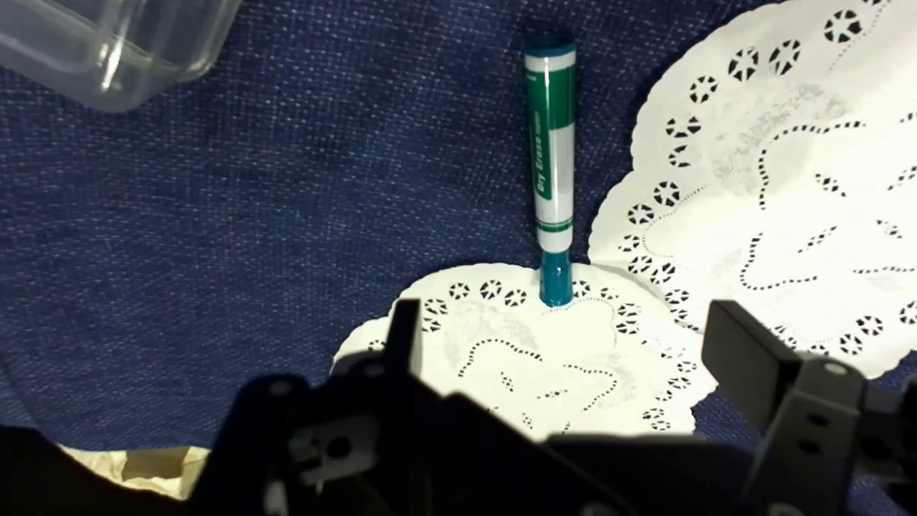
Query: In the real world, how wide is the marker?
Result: approximately 1.8 centimeters
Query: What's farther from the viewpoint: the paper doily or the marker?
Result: the paper doily
